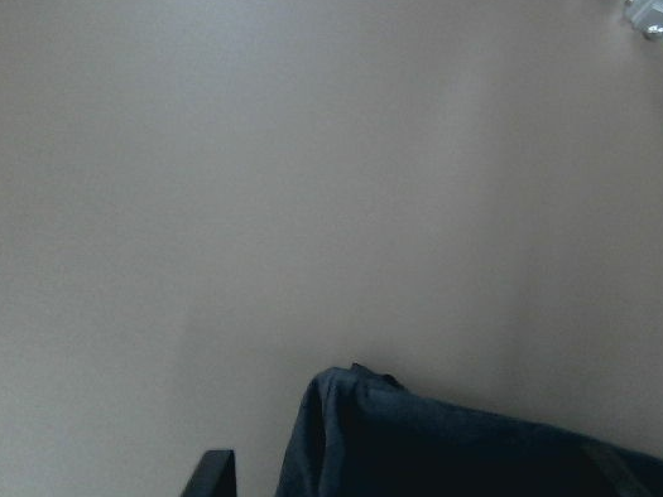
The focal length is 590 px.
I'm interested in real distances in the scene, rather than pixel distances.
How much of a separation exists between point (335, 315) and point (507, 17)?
0.213m

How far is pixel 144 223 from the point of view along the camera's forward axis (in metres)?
0.276

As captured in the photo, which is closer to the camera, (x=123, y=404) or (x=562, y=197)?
(x=123, y=404)

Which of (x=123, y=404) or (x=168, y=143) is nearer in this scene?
(x=123, y=404)

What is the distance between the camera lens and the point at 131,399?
25.0 cm

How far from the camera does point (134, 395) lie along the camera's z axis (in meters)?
0.250

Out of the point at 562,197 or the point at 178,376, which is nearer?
the point at 178,376

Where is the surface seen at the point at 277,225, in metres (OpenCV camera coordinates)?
(-0.026, -0.011, 0.285)

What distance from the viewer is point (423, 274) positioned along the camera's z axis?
290 mm

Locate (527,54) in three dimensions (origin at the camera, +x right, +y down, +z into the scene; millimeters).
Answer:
(115, -114, 342)

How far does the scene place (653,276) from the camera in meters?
0.313

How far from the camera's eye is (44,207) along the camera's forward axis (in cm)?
27.3

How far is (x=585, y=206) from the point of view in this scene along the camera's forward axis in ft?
1.047

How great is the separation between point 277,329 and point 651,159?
239 millimetres

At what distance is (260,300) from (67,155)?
4.53 inches

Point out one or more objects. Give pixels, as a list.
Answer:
- cloth (459, 485)

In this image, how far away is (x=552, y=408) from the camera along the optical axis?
0.282m

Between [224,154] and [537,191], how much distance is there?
0.168 metres
